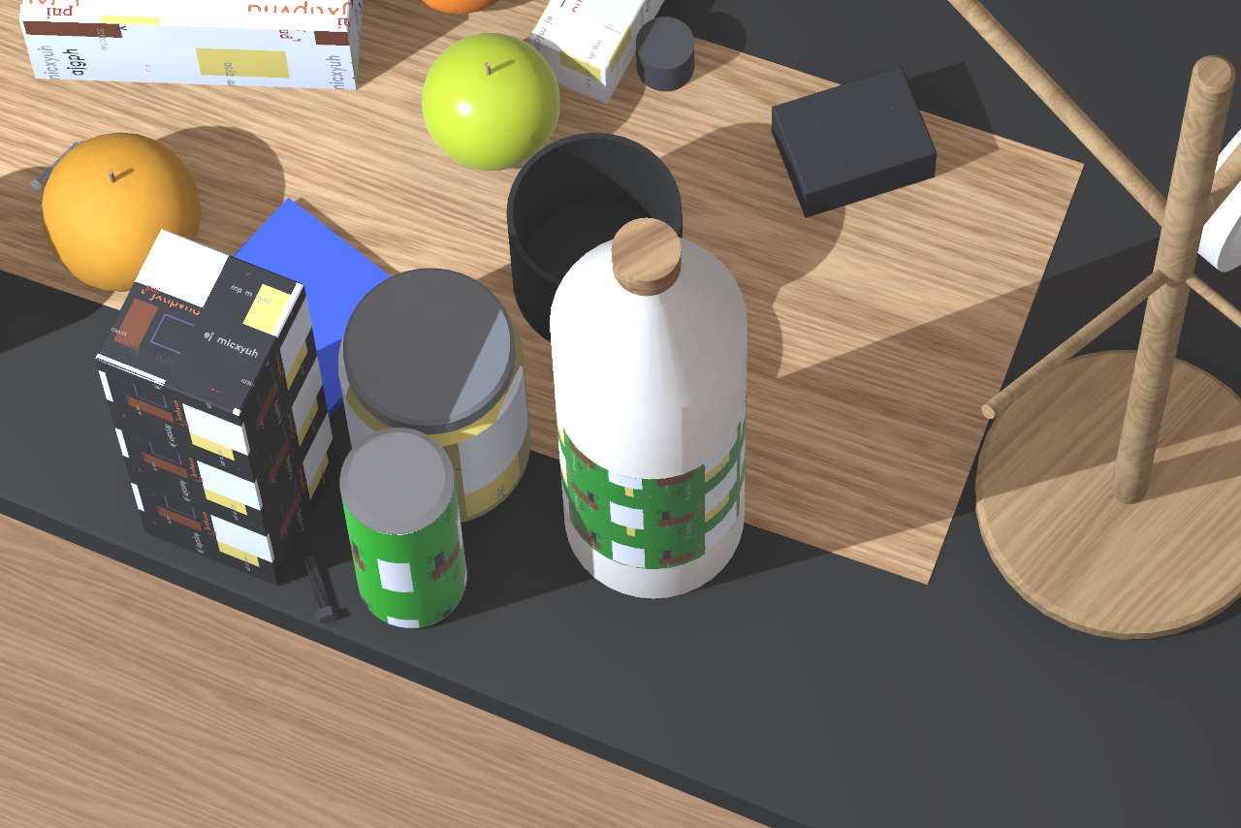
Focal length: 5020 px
**distance camera point column 598, row 77
Roughly is fine. Say it as you would aloud.**
eight feet

**Estimate how far from the lens the bolt @ column 47, row 174 is. Roughly is fine. Say it as you would aloud.**
eight feet

**Depth of the box @ column 219, row 405 from the viewer? Roughly is fine. Say it as you would aloud.**
seven feet

**Which lies at the greater depth: the bottle @ column 651, row 410 or point column 36, row 818?**
point column 36, row 818

**Point column 1097, row 399 is how far from the cylinder @ column 665, row 53? Roughly is fine. Say it as you would aloud.**
one foot

**how far is it the bottle @ column 651, row 410 to point column 133, row 542
Roughly is fine. Say it as you would aloud.**
one foot

